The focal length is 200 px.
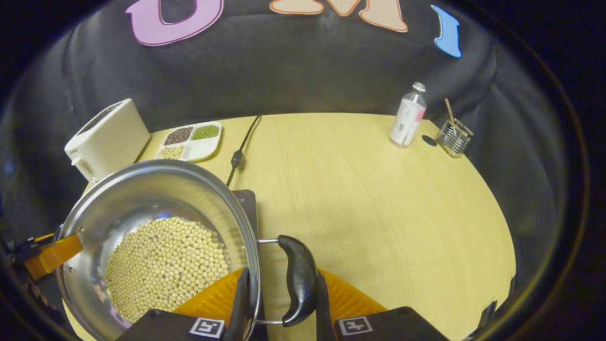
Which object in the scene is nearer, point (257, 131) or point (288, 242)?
point (288, 242)

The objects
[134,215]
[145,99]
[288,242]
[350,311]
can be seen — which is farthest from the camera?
[145,99]

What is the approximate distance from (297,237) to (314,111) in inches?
16.04

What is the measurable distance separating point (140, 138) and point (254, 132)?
0.990 feet

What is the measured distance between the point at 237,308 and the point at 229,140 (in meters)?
0.405

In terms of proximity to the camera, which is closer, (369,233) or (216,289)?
(216,289)

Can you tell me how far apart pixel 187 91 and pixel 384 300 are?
631 millimetres

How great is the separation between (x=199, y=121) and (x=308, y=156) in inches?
13.04

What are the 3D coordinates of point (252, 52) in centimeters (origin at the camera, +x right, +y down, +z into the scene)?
(-10.3, -32.0, 36.0)

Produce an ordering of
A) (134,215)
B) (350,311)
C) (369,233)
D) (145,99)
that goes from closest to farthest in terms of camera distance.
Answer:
1. (350,311)
2. (134,215)
3. (369,233)
4. (145,99)

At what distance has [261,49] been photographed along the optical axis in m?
0.356

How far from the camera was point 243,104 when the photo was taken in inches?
18.57

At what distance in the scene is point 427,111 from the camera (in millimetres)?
569

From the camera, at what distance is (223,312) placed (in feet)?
0.211

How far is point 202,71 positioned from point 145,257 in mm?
461

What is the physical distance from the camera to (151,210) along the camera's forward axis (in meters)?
0.186

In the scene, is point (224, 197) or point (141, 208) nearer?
point (224, 197)

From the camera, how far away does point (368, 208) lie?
1.019 ft

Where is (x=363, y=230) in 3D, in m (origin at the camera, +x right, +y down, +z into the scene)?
(0.098, 0.104, 0.279)

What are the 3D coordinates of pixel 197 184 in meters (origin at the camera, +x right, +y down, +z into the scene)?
(-0.101, 0.013, 0.164)

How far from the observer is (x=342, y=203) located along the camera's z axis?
0.314 m

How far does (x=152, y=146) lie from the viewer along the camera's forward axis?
38.4cm

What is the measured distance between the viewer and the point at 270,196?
31.4cm
